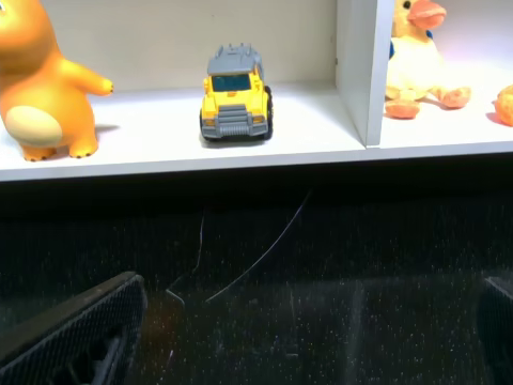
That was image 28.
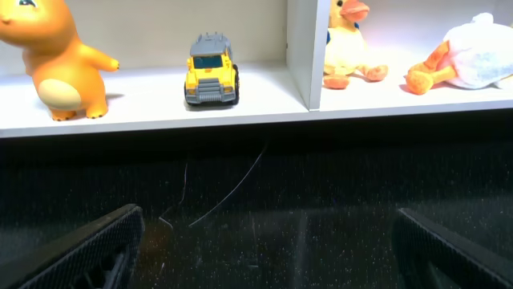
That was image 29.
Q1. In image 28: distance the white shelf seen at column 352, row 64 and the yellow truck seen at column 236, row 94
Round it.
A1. 5 in

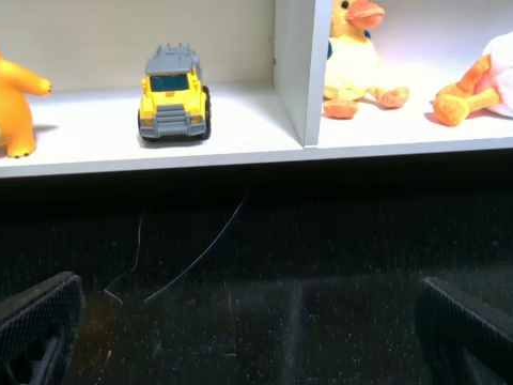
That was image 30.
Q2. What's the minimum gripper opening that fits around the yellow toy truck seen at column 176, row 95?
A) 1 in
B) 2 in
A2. B)

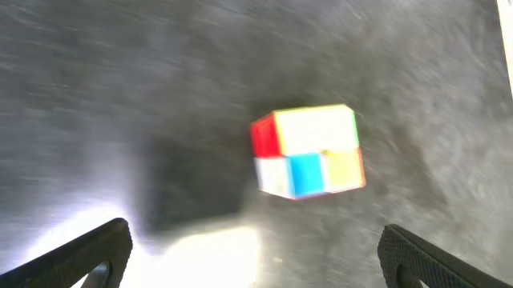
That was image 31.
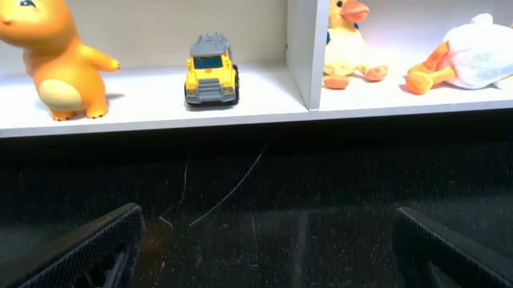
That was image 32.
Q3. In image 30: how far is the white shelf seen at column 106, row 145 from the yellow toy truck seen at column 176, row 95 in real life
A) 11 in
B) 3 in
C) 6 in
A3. B)

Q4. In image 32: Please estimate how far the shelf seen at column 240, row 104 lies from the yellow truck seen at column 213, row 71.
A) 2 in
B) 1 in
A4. A)

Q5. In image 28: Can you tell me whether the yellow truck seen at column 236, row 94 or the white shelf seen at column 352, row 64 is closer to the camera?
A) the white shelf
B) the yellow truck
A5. B)

